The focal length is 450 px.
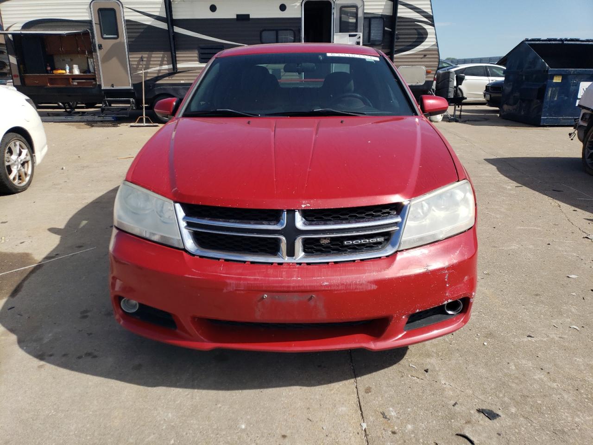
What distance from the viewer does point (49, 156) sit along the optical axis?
7.53m

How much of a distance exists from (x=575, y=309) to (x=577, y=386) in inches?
32.6

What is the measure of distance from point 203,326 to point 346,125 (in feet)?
4.85

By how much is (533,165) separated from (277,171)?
6097 mm

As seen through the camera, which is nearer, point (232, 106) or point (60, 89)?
point (232, 106)

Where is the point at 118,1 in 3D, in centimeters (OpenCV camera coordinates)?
(-418, -519, 1045)

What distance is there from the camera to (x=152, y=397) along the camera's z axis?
211 centimetres

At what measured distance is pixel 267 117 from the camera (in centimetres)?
293

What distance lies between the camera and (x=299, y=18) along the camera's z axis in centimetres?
1043

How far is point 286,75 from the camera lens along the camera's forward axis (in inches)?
133

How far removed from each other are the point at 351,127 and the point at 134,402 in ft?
6.22

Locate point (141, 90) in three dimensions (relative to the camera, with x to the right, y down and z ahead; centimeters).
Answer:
(-385, -330, 1110)

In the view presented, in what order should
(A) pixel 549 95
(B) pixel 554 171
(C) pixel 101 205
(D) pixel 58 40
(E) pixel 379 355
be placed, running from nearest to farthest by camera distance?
(E) pixel 379 355
(C) pixel 101 205
(B) pixel 554 171
(A) pixel 549 95
(D) pixel 58 40

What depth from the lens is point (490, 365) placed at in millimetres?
2312

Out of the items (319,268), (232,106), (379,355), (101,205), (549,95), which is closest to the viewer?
(319,268)

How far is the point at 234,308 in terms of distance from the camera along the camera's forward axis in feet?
6.20

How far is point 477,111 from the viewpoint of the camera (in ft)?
48.3

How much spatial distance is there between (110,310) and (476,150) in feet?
23.5

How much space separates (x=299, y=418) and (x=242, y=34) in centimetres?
1024

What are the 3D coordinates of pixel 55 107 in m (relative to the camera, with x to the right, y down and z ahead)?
(-7.95, -3.79, 14.71)

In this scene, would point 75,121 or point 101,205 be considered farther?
point 75,121

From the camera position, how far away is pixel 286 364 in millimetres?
2326

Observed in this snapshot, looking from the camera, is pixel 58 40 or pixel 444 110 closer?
pixel 444 110
